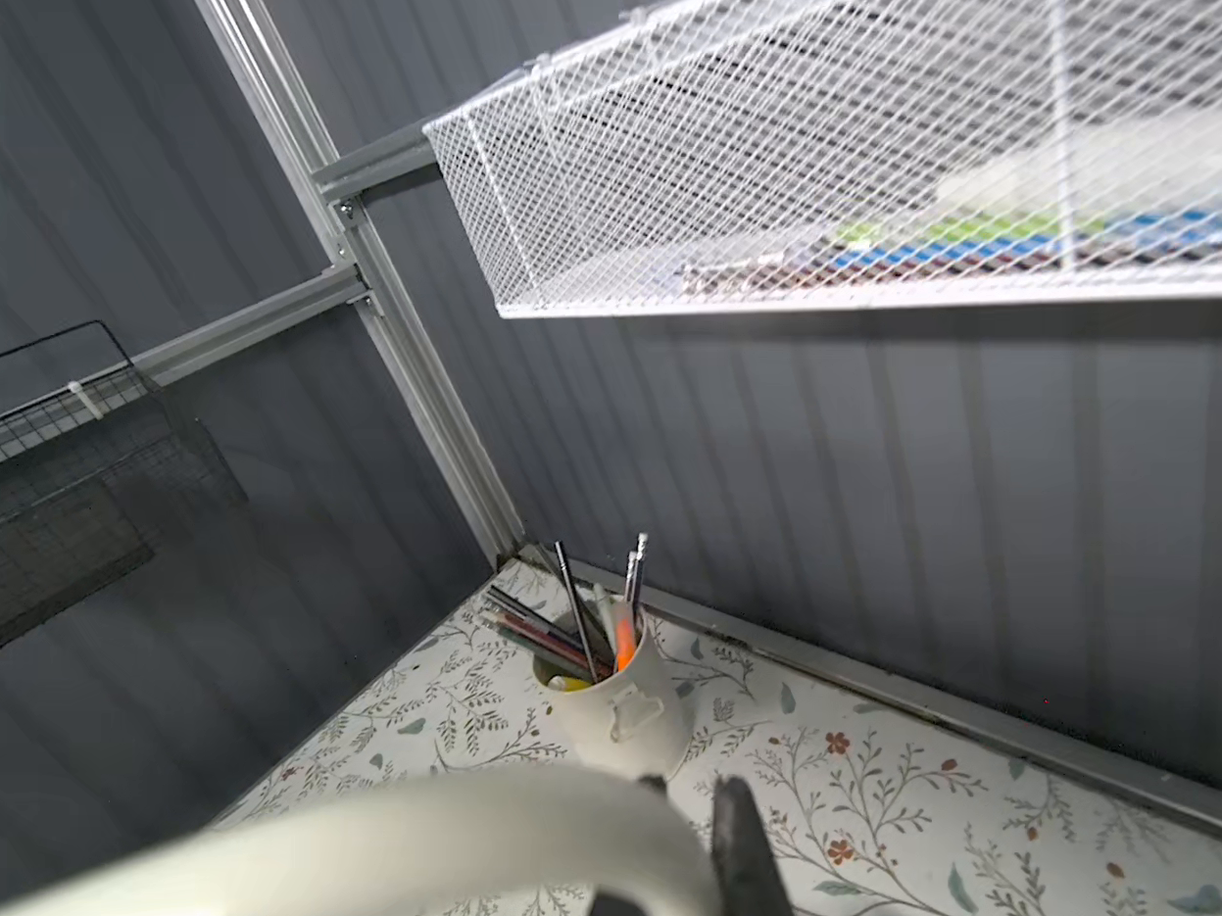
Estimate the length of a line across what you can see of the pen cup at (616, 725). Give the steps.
True span ≈ 8.5 cm
Opposite edges: (574, 752), (675, 690)
Span in pixels = √((675 − 574)² + (752 − 690)²) = 119 px
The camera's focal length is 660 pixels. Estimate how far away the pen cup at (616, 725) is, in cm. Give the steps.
Distance from the camera = focal length × true span ÷ span in pixels = 660 × 8.5 ÷ 119 = 47.1 cm
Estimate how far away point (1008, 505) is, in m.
0.40
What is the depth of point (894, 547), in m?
0.47
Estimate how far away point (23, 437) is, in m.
0.56
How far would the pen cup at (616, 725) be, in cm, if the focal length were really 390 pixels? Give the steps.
Distance from the camera = focal length × true span ÷ span in pixels = 390 × 8.5 ÷ 119 = 27.9 cm
